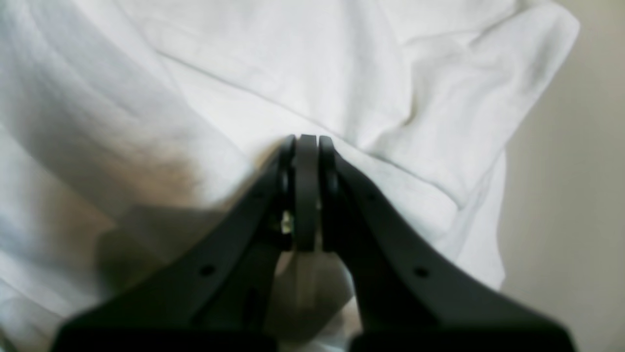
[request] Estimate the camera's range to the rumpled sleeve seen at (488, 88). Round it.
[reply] ~14cm
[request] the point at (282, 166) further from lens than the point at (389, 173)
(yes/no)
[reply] No
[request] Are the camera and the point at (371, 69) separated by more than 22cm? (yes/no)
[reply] No
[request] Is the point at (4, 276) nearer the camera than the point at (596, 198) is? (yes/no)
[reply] Yes
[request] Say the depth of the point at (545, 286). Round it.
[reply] ~16cm
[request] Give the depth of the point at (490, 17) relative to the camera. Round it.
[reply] ~14cm
